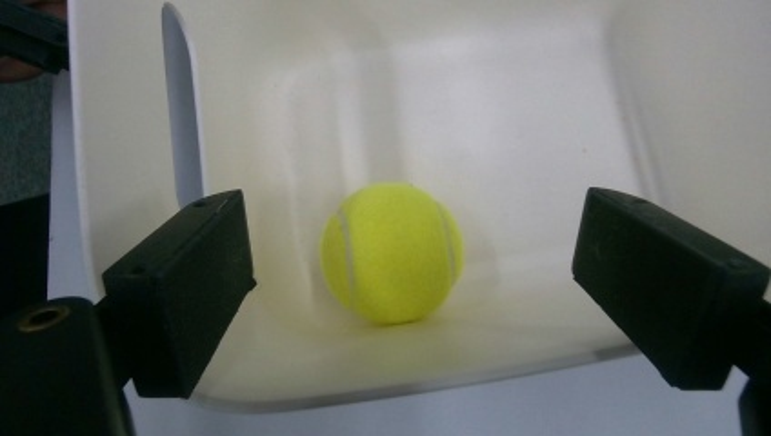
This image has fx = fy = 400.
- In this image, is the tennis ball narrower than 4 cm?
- No
